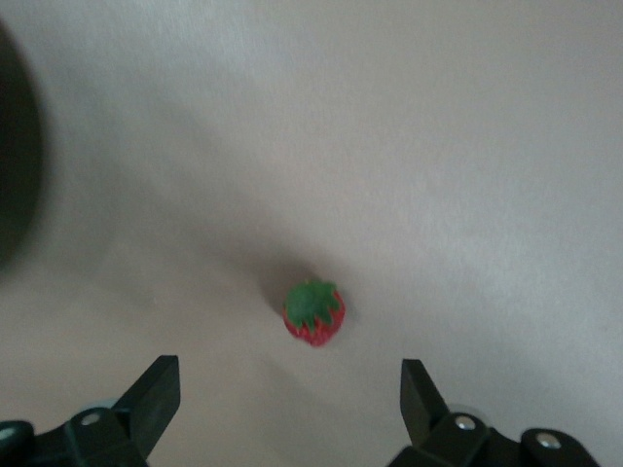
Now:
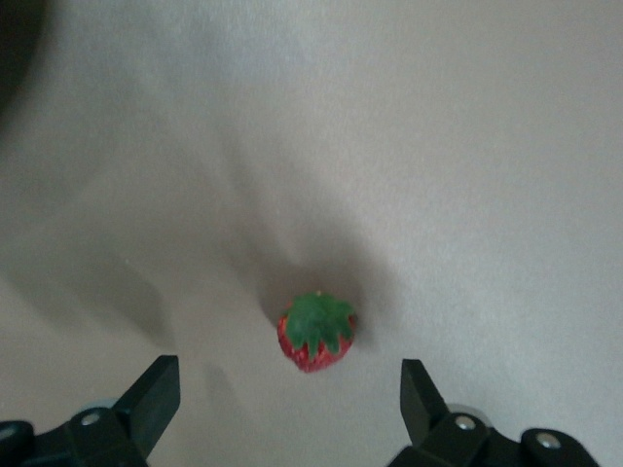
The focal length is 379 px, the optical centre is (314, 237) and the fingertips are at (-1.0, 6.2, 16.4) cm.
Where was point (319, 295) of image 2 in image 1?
[307, 283]
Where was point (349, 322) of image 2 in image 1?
[336, 297]
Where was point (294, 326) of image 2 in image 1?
[292, 311]
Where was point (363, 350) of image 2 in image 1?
[360, 321]
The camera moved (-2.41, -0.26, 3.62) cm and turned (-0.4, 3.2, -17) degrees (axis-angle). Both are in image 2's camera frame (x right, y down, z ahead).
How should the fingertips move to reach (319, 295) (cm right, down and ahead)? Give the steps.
In image 1: (307, 283)
Lens distortion: small
Without the rotation = (307, 283) rotated by (0.4, -3.2, 17) degrees = (273, 273)
Parallax in x = 273 − 319 = -46 px
Pixels from centre = 273 − 314 = -41 px
Depth = (focal length × move right − pixels from centre × move ahead) / parallax = (379 × (-2.41) − (-41) × 3.62) / (-46) = (-913.39 − (-148.42)) / (-46) = -764.97 / (-46) = 16.6 cm
Right of the camera = (x − centre x) × depth / focal length = (319 − 314) × 16.6 / 379 = 0.2 cm
Down from the camera = (y − centre y) × depth / focal length = (295 − 237) × 16.6 / 379 = 2.5 cm
From the fingertips = (right, down, depth) − fingertips = (0.2, 2.5, 16.6) − (-1.0, 6.2, 16.4) = (1.2, -3.7, 0.2) cm
Between the fingers? no
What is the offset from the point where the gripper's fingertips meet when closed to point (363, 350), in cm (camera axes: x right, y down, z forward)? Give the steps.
In image 1: (360, 321)
Lens distortion: small
Without the rotation = (360, 321) rotated by (0.4, -3.2, 17) degrees = (313, 325)
Parallax in x = 313 − 363 = -50 px
Pixels from centre = 313 − 314 = -1 px
Depth = (focal length × move right − pixels from centre × move ahead) / parallax = (379 × (-2.41) − (-1) × 3.62) / (-50) = (-913.39 − (-3.62)) / (-50) = -909.77 / (-50) = 18.2 cm
Right of the camera = (x − centre x) × depth / focal length = (363 − 314) × 18.2 / 379 = 2.4 cm
Down from the camera = (y − centre y) × depth / focal length = (350 − 237) × 18.2 / 379 = 5.4 cm
From the fingertips = (right, down, depth) − fingertips = (2.4, 5.4, 18.2) − (-1.0, 6.2, 16.4) = (3.4, -0.8, 1.8) cm
Between the fingers? no
